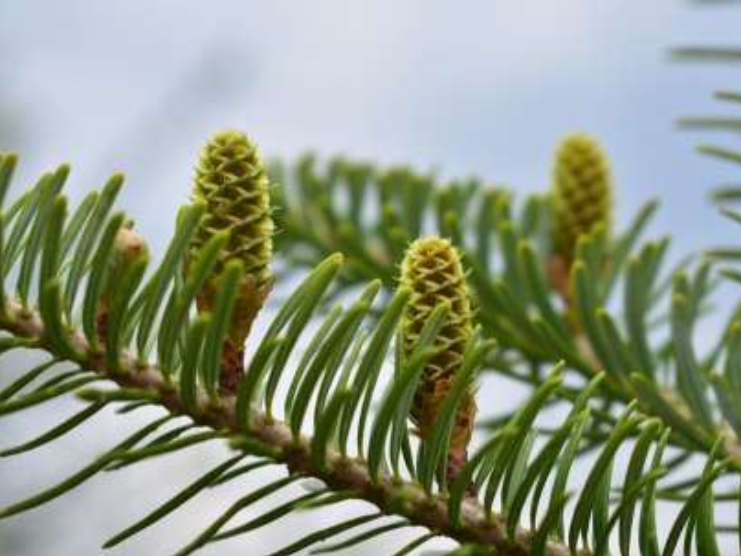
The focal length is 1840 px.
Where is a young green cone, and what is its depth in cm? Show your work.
Pixel: (246, 232)
Opposite edges: (232, 131), (235, 388)
Size in pixels = √((235 − 232)² + (388 − 131)²) = 257 px
True size ≈ 3.7 cm
Depth = focal length × true size ÷ size in pixels = 1840 × 3.7 ÷ 257 = 26.5 cm
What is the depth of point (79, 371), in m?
0.264
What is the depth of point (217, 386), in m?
0.265
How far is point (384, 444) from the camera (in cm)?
26.3
